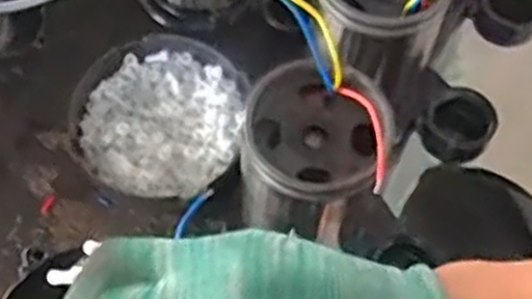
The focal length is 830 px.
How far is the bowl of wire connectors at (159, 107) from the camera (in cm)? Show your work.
Opposite edges: (68, 116), (245, 116)
True span: about 14.5 cm
Span in the image = 245 - 68 = 177 px
Distance = focal length * true span / span in the image = 830 * 14.5 / 177 = 68.0 cm
